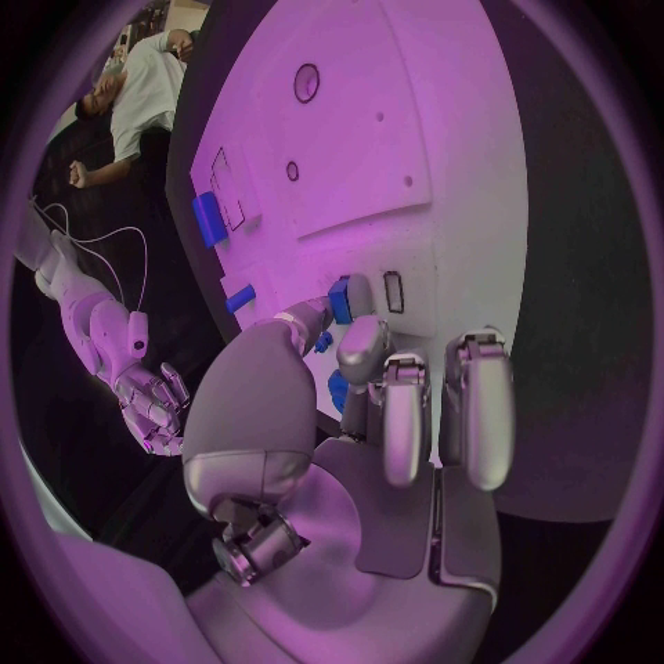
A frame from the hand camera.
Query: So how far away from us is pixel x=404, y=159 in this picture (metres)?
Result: I'd say 0.076 metres.
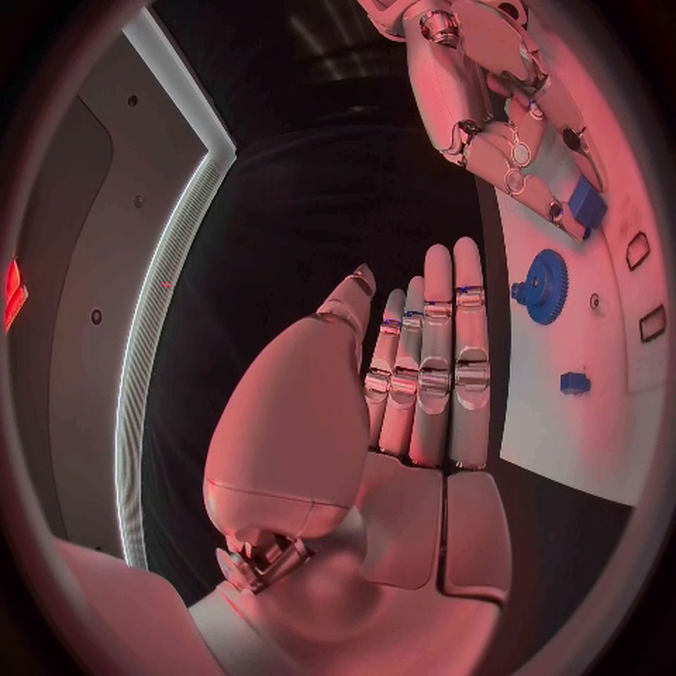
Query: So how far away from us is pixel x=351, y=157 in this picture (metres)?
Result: I'd say 0.666 metres.
